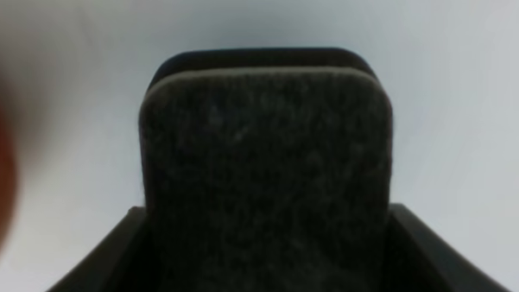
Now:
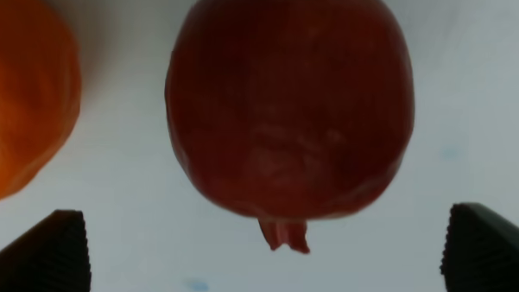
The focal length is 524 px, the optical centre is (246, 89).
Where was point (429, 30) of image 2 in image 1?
[112, 58]
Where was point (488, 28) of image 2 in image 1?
[174, 35]
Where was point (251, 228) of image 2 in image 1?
out of view
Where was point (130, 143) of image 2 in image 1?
out of view
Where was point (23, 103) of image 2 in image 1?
out of view
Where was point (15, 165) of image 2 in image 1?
out of view
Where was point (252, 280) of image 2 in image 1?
out of view
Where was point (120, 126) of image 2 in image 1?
out of view
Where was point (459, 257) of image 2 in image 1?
on the gripper
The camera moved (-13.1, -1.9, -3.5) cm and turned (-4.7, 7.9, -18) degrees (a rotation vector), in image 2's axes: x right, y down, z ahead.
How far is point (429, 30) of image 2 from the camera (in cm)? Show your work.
In image 1: (112, 58)
Lens distortion: small
With the camera's turn undone = (112, 58) rotated by (4.7, -7.9, 18) degrees = (55, -41)
Disparity in x = 55 - 429 = -374 px
Pixels from centre = 55 - 246 = -191 px
Depth = (focal length * move right - pixels from centre * move ahead) / disparity = (524 * (-13.1) - (-191) * (-3.5)) / (-374) = (-6864.4 - 668.5) / (-374) = -7532.9 / (-374) = 20.1 cm
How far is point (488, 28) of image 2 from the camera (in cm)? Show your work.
In image 1: (174, 35)
Lens distortion: small
With the camera's turn undone = (174, 35) rotated by (4.7, -7.9, 18) degrees = (126, -42)
Disparity in x = 126 - 488 = -362 px
Pixels from centre = 126 - 246 = -120 px
Depth = (focal length * move right - pixels from centre * move ahead) / disparity = (524 * (-13.1) - (-120) * (-3.5)) / (-362) = (-6864.4 - 420) / (-362) = -7284.4 / (-362) = 20.1 cm
